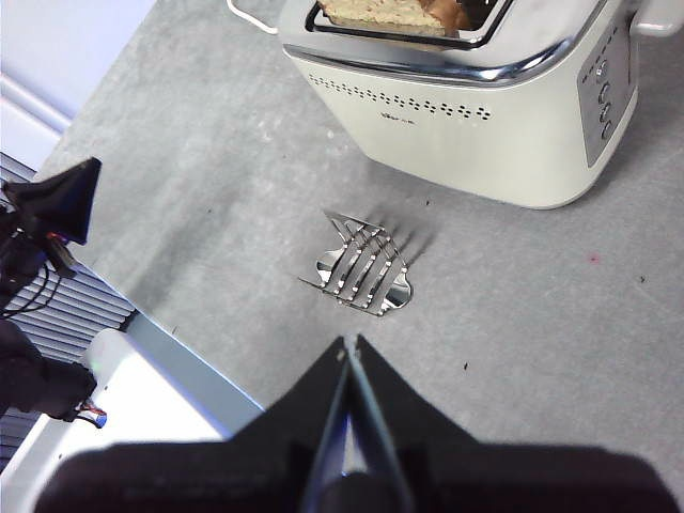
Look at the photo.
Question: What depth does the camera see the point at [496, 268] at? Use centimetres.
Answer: approximately 42.6 centimetres

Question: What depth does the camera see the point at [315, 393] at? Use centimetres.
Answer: approximately 9.5 centimetres

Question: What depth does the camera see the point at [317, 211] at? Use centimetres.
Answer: approximately 55.1 centimetres

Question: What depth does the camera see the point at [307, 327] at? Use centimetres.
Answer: approximately 49.4 centimetres

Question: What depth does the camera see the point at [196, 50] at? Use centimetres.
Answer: approximately 82.1 centimetres

